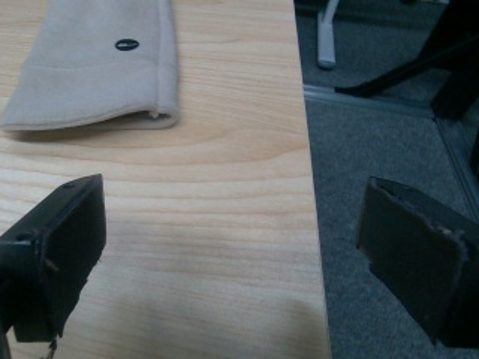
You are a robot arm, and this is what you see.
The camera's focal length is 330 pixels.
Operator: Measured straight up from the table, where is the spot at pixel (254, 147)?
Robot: 0.0 cm
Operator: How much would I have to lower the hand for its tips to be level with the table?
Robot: 2.5 cm
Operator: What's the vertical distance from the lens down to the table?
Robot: 11.4 cm
